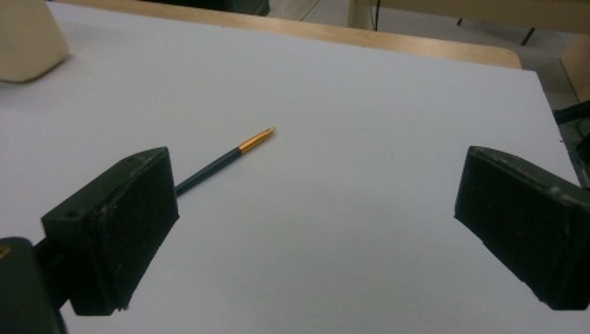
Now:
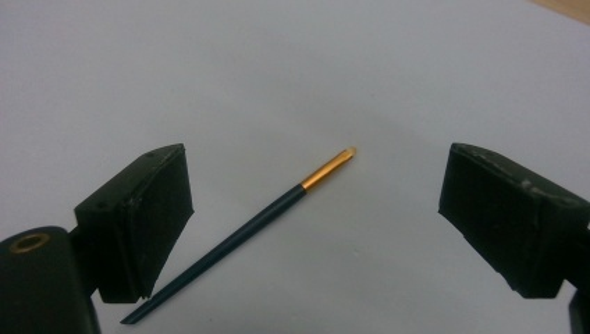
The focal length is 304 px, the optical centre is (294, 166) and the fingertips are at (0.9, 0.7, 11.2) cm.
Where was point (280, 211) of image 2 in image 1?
[223, 165]
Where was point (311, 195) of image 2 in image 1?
[246, 155]
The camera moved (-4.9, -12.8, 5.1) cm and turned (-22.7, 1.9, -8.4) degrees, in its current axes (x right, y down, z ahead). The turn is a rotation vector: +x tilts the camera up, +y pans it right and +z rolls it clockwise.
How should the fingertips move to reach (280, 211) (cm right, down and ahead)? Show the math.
Match in image 1: (223, 165)
Lens distortion: small
Without the rotation = (223, 165) rotated by (22.7, -1.9, 8.4) degrees = (216, 25)
Disparity in y = 25 - 211 = -186 px
Pixels from centre = 25 - 166 = -141 px
Depth = (focal length * move down - pixels from centre * move ahead) / disparity = (304 * (-12.8) - (-141) * 5.1) / (-186) = (-3891.2 - (-719.1)) / (-186) = -3172.1 / (-186) = 17.1 cm
Right of the camera = (x - centre x) * depth / focal length = (280 - 294) * 17.1 / 304 = -0.8 cm
Down from the camera = (y - centre y) * depth / focal length = (211 - 166) * 17.1 / 304 = 2.5 cm
Offset = (right, down, depth) - fingertips = (-0.8, 2.5, 17.1) - (0.9, 0.7, 11.2) = (-1.7, 1.8, 5.9) cm
Between the fingers? no
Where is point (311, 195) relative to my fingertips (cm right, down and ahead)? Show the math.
Match in image 1: (246, 155)
Lens distortion: small
Without the rotation = (246, 155) rotated by (22.7, -1.9, 8.4) degrees = (242, 17)
Disparity in y = 17 - 195 = -178 px
Pixels from centre = 17 - 166 = -149 px
Depth = (focal length * move down - pixels from centre * move ahead) / disparity = (304 * (-12.8) - (-149) * 5.1) / (-178) = (-3891.2 - (-759.9)) / (-178) = -3131.3 / (-178) = 17.6 cm
Right of the camera = (x - centre x) * depth / focal length = (311 - 294) * 17.6 / 304 = 1.0 cm
Down from the camera = (y - centre y) * depth / focal length = (195 - 166) * 17.6 / 304 = 1.7 cm
Offset = (right, down, depth) - fingertips = (1.0, 1.7, 17.6) - (0.9, 0.7, 11.2) = (0.1, 1.0, 6.4) cm
Between the fingers? no
